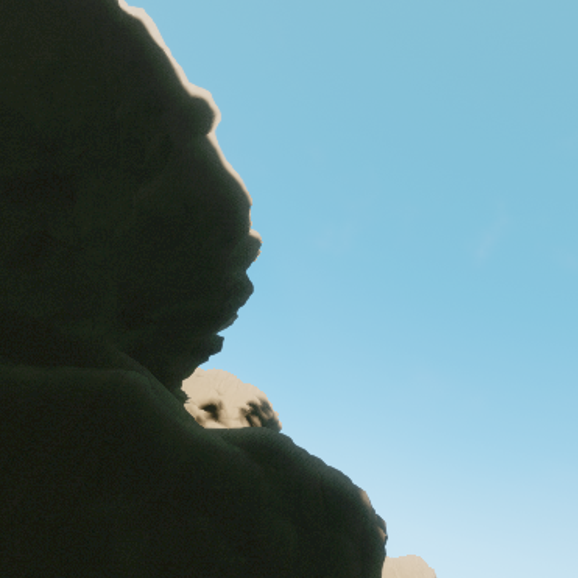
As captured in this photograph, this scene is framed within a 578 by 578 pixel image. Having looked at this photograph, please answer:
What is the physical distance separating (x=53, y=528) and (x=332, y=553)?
11224 mm

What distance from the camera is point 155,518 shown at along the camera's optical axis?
69.4ft

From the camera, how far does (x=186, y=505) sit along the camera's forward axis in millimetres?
21749

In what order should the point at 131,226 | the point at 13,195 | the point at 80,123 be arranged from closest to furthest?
1. the point at 13,195
2. the point at 80,123
3. the point at 131,226

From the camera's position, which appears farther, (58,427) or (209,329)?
(209,329)

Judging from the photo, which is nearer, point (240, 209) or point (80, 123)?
point (80, 123)

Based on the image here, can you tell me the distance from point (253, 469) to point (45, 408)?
382 inches

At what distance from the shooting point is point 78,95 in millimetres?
26712

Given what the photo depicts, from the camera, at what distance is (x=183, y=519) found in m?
20.7

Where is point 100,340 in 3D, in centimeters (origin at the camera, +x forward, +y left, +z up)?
(2847, 970, -281)

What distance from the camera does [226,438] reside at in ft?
102

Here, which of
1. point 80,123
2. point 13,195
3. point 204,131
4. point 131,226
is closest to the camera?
point 13,195

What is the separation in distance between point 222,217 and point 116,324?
1096 centimetres

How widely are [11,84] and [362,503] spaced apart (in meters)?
26.1

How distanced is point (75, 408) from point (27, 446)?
242 centimetres

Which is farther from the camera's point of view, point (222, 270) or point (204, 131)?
point (222, 270)

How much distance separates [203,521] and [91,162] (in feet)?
59.9

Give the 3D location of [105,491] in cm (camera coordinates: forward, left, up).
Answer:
(2101, 709, -811)

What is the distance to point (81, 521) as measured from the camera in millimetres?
20854

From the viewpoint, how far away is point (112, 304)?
1159 inches

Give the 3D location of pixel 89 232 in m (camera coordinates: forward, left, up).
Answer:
(29.71, 10.57, 2.99)

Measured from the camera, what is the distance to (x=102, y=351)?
92.0ft

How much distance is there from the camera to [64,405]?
2255 cm
